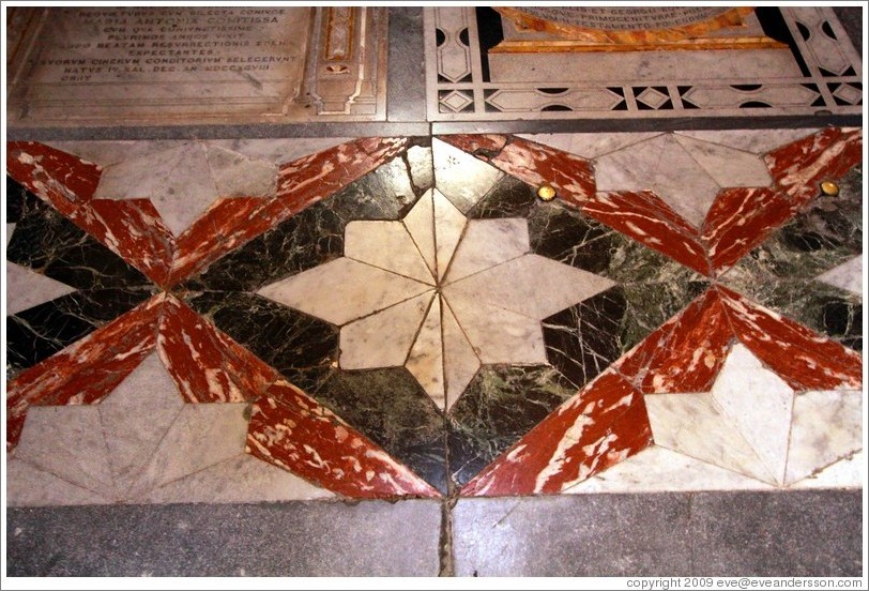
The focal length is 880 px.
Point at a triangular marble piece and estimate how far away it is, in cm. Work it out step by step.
Location: (237, 485)
Opposite edges: (142, 498), (333, 494)
Size in pixels = sqrt((333 - 142)^2 + (498 - 494)^2) = 191 px
Physical size ≈ 26.5 cm
Distance from the camera = focal length * physical size / size in pixels = 880 * 26.5 / 191 = 122.1 cm
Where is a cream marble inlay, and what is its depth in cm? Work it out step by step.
Location: (439, 296)
Opposite edges: (259, 292), (609, 286)
Size in pixels = sqrt((609 - 259)^2 + (292 - 286)^2) = 350 px
Physical size ≈ 54.7 cm
Distance from the camera = focal length * physical size / size in pixels = 880 * 54.7 / 350 = 137.5 cm
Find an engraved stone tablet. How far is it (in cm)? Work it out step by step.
Location: (185, 64)
Opposite edges: (12, 71), (378, 61)
Size in pixels = sqrt((378 - 12)^2 + (71 - 61)^2) = 366 px
Physical size ≈ 69.8 cm
Distance from the camera = focal length * physical size / size in pixels = 880 * 69.8 / 366 = 167.8 cm
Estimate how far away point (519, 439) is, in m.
1.244
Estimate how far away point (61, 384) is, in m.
1.297
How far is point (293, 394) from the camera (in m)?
1.286
